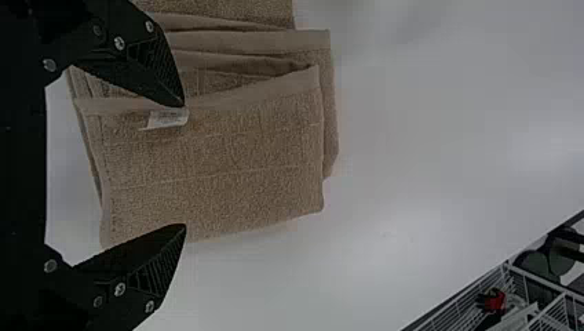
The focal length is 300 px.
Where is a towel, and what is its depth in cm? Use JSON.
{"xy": [227, 159], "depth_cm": 24.2}
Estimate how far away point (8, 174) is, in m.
0.082
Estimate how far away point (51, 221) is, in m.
0.227
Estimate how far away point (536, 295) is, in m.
1.655
